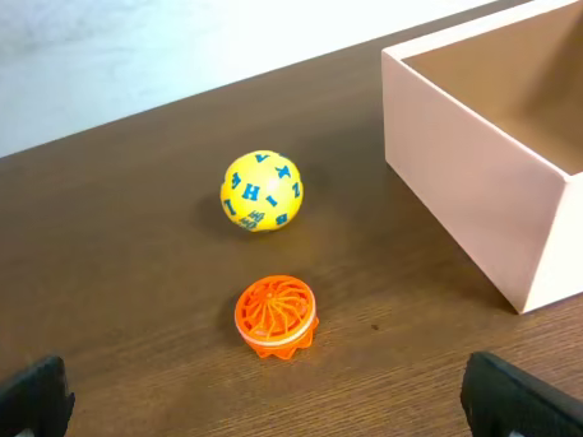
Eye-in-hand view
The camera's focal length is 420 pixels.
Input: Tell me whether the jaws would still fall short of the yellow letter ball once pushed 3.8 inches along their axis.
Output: Yes
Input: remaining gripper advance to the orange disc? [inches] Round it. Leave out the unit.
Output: 5
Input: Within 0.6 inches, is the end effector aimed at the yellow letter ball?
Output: No
